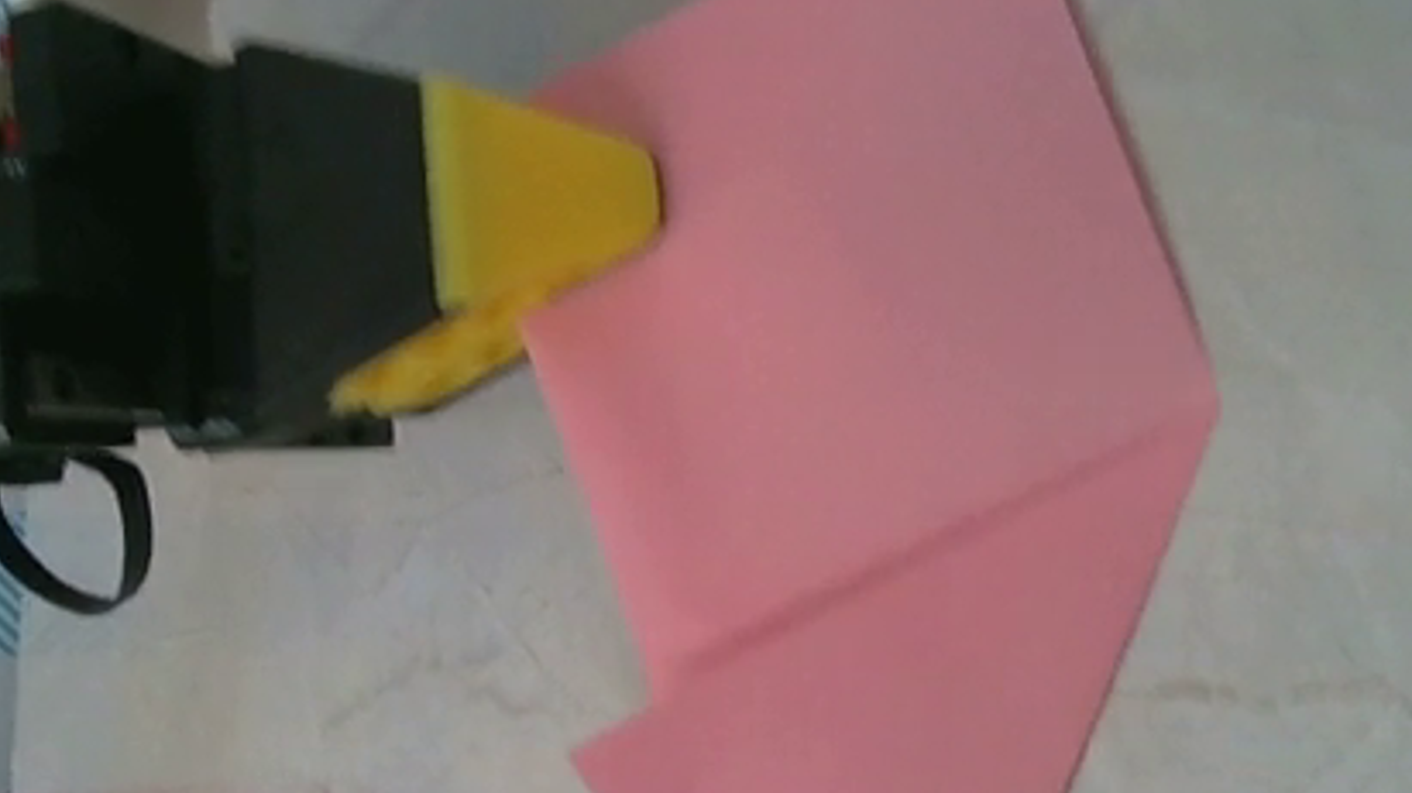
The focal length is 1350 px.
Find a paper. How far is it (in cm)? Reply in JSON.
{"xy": [888, 413], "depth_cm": 19.8}
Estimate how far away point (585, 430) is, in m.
0.221
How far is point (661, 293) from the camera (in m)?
0.215
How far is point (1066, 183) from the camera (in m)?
0.182
